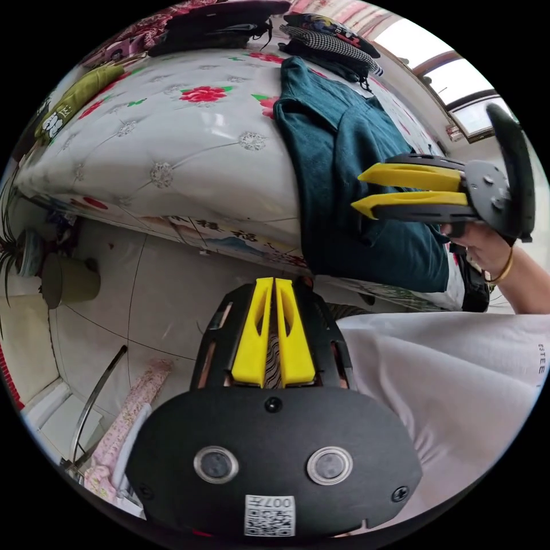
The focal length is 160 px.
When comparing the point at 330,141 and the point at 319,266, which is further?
the point at 319,266

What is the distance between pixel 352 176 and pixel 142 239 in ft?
3.958

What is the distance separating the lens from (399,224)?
0.254 metres

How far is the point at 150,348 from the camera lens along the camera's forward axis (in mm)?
821

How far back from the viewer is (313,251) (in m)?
0.316

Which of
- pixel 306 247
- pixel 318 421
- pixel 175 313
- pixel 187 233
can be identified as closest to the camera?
pixel 318 421

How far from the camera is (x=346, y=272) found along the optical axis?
37.7cm

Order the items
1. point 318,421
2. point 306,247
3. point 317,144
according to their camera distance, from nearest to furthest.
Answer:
point 318,421
point 317,144
point 306,247

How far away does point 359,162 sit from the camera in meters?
0.208

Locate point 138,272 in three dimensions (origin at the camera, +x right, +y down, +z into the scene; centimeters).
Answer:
(-93.1, -4.2, 82.3)

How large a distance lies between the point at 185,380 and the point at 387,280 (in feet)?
4.210

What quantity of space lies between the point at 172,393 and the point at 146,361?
302 mm

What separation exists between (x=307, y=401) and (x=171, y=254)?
3.678 feet

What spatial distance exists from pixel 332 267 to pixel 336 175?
20.9 cm

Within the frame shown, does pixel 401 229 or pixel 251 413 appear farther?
pixel 401 229

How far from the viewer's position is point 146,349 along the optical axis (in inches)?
31.88

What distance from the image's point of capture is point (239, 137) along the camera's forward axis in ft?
0.553

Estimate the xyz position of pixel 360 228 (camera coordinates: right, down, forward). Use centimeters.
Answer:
(13.8, -8.5, 24.3)

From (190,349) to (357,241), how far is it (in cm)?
112.8

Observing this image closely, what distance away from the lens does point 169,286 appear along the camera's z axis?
35.41 inches

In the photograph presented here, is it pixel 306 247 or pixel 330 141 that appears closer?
pixel 330 141

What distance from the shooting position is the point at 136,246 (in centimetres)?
81.2

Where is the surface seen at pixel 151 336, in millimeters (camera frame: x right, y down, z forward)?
(-853, 383, 834)
